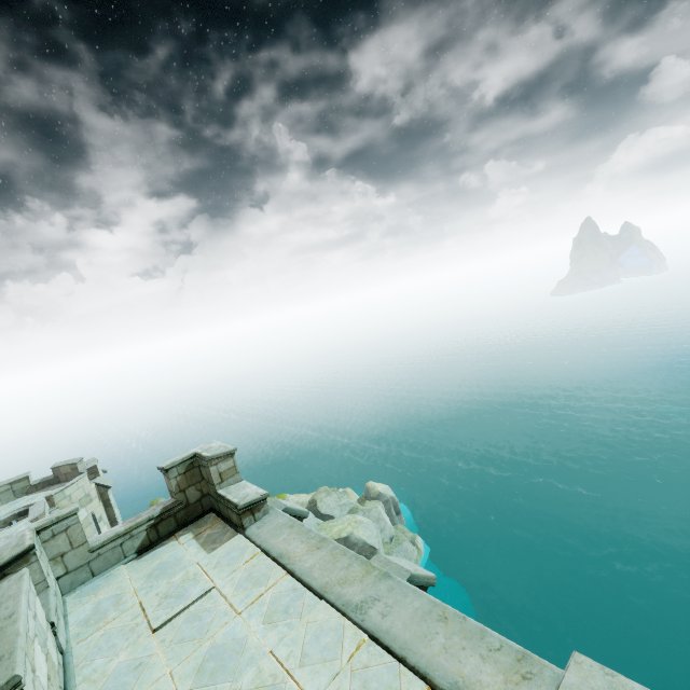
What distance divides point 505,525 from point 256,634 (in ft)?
153

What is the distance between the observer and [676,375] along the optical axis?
73500 millimetres

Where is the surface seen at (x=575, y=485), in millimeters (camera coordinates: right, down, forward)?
(31045, 18976, 46531)

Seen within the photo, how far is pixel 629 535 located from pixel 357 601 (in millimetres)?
55808

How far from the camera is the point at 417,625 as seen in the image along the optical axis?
3.95 meters

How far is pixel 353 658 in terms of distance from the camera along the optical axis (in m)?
3.82

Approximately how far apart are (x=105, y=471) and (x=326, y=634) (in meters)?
29.9

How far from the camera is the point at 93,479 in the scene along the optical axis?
2391 centimetres

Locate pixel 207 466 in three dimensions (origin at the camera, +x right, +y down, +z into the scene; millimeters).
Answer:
(-2889, 2549, 7250)

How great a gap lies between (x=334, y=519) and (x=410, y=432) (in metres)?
51.3

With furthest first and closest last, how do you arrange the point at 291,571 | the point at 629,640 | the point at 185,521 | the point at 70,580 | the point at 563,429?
the point at 563,429
the point at 629,640
the point at 185,521
the point at 70,580
the point at 291,571

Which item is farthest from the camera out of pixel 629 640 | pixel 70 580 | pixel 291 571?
pixel 629 640

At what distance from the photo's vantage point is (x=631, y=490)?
46500 mm

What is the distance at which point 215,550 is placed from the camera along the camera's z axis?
6.27m

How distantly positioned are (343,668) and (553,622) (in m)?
43.8

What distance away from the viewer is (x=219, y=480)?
7367 millimetres

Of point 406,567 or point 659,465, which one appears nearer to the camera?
point 406,567

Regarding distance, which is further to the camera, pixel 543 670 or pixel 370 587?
pixel 370 587

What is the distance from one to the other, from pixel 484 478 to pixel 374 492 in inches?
884

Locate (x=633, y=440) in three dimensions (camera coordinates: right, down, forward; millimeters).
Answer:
(43704, 14459, 52281)

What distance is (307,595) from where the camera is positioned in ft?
15.8

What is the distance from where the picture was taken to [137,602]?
548 cm
